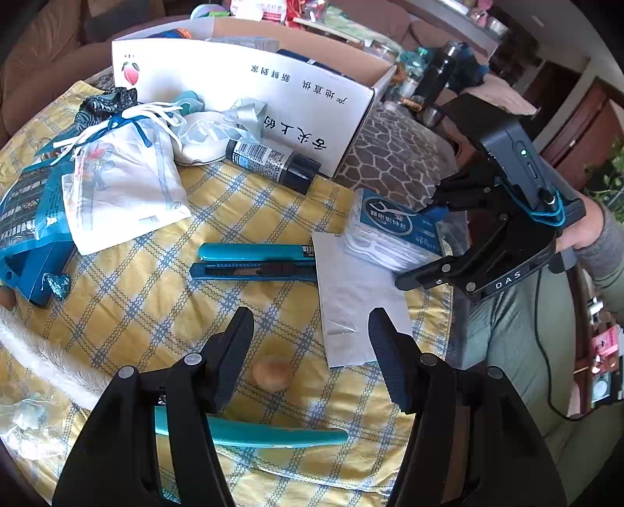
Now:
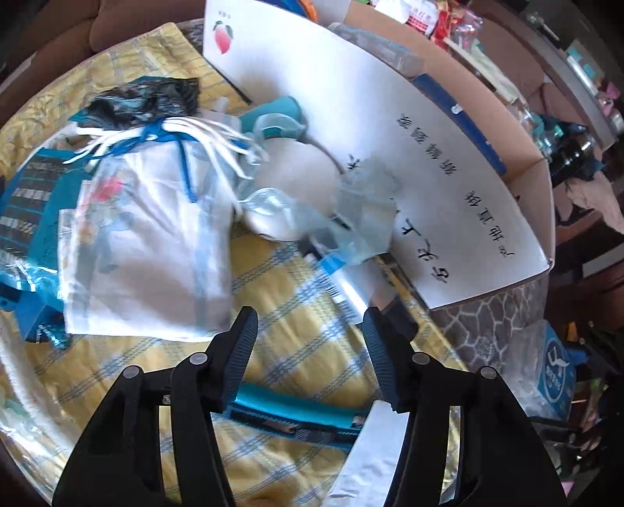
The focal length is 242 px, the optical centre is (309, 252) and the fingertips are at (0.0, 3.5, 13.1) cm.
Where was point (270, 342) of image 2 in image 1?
[218, 218]
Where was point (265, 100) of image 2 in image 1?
[173, 98]
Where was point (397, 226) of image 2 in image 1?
[279, 130]
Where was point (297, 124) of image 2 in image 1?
[198, 102]
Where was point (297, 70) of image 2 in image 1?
[189, 73]
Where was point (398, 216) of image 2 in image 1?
[276, 124]
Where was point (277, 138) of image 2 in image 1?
[187, 114]
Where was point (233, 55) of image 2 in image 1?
[142, 83]
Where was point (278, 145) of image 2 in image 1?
[189, 117]
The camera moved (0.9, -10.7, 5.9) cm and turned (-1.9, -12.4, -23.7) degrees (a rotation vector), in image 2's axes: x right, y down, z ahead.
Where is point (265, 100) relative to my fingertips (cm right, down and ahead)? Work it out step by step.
Match in image 1: (173, 98)
Lens distortion: too large to triangulate
Estimated depth ~ 19.0 cm
Right of the camera ~ -4.1 cm
Down from the camera ~ -14.1 cm
From the fingertips = (right, down, depth) - fingertips = (-4.1, -14.1, 19.0) - (0.0, 3.5, 13.1) = (-4.1, -17.6, 5.9) cm
Between the fingers? no
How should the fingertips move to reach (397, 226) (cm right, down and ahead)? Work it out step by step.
Match in image 1: (279, 130)
Lens distortion: too large to triangulate
Estimated depth ~ 15.9 cm
Right of the camera ~ 6.1 cm
Down from the camera ~ -1.8 cm
From the fingertips = (right, down, depth) - fingertips = (6.1, -1.8, 15.9) - (0.0, 3.5, 13.1) = (6.1, -5.3, 2.8) cm
Between the fingers? no
